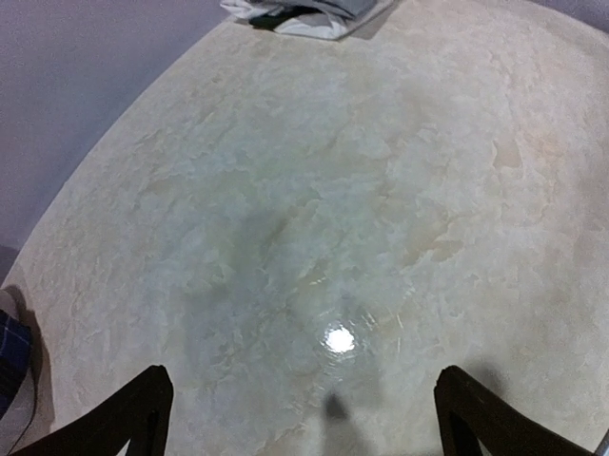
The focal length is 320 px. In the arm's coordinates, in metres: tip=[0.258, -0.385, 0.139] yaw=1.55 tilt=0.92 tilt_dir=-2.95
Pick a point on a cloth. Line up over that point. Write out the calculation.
Cloth: at (324, 26)
Where the gripper would land: (353, 379)
Offset right in the image ~ -0.002 m
Offset up in the image ~ 0.405 m
Image right, in the arm's axes = (cos(yaw), sin(yaw)) = (cos(1.55), sin(1.55)) = (0.021, 1.000)
Image up, in the arm's axes = (-sin(yaw), cos(yaw)) = (-1.000, 0.021)
Move = offset right * image right + offset up * image up = -0.002 * (0.021, 1.000) + 0.405 * (-1.000, 0.021) = (-0.405, 0.007) m
Target = tip + move = (0.258, -0.385) + (-0.405, 0.007) = (-0.147, -0.378) m
Length of the move = sqrt((-0.405)**2 + 0.007**2) = 0.405 m
Already lined up (within 0.02 m)? 0.405 >= 0.02, so no
